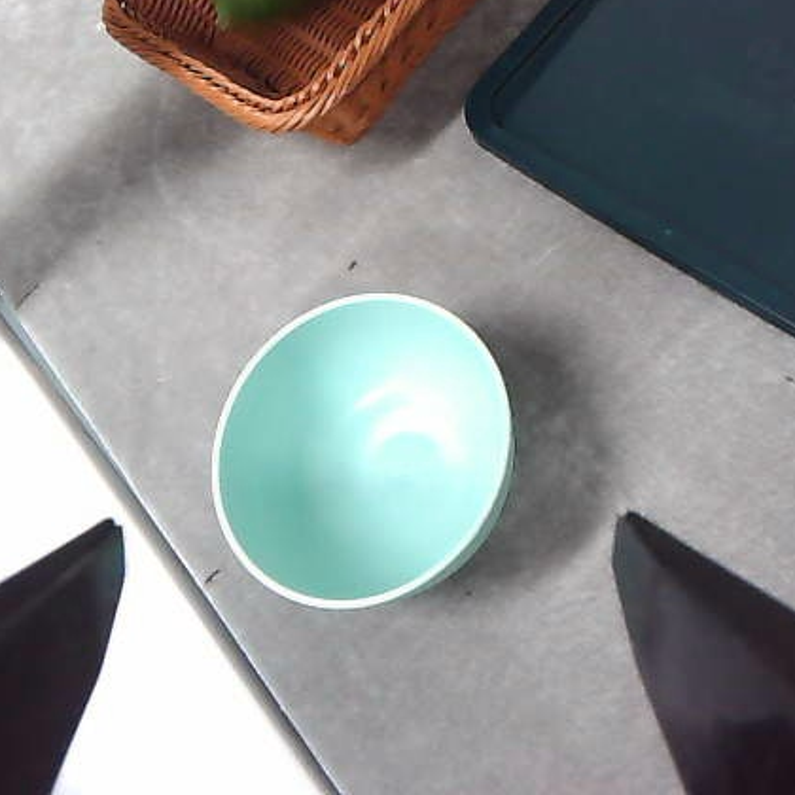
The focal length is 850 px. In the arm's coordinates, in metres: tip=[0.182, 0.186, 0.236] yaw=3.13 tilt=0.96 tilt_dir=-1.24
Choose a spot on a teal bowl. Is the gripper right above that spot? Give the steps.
Teal bowl: at (364, 455)
Where the gripper would land: (633, 705)
Gap right in the picture ≈ -0.097 m
Gap up in the picture ≈ 0.102 m
Picture right, in the arm's axes = (cos(yaw), sin(yaw)) = (cos(3.13), sin(3.13)) = (-1.000, 0.012)
Picture up, in the arm's axes = (-sin(yaw), cos(yaw)) = (-0.012, -1.000)
Move = gap right · picture right + gap up · picture up = -0.097 · (-1.000, 0.012) + 0.102 · (-0.012, -1.000) = (0.096, -0.103) m
New position = tip + move = (0.182, 0.186) + (0.096, -0.103) = (0.278, 0.083) m
Length of the move = √(0.096² + (-0.103)²) = 0.141 m
Lined up (within 0.02 m)? 0.141 ≥ 0.02, so no
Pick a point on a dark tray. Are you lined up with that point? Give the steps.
Dark tray: at (735, 86)
Where the gripper would land: (633, 705)
Gap right in the picture ≈ 0.079 m
Gap up in the picture ≈ 0.242 m
Picture right, in the arm's axes = (cos(yaw), sin(yaw)) = (cos(3.13), sin(3.13)) = (-1.000, 0.012)
Picture up, in the arm's axes = (-sin(yaw), cos(yaw)) = (-0.012, -1.000)
Move = gap right · picture right + gap up · picture up = 0.079 · (-1.000, 0.012) + 0.242 · (-0.012, -1.000) = (-0.082, -0.241) m
New position = tip + move = (0.182, 0.186) + (-0.082, -0.241) = (0.100, -0.055) m
Length of the move = √((-0.082)² + (-0.241)²) = 0.255 m
Lined up (within 0.02 m)? 0.255 ≥ 0.02, so no
